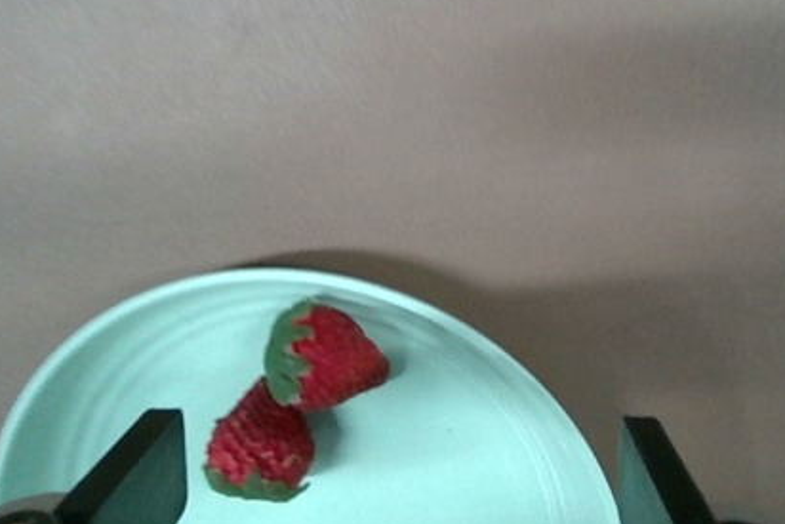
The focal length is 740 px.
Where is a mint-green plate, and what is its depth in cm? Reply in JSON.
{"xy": [454, 507], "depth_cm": 23.4}
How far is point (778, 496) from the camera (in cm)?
22.9
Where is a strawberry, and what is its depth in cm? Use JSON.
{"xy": [322, 361], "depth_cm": 20.6}
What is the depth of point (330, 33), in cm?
21.6
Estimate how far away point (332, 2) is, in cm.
21.5
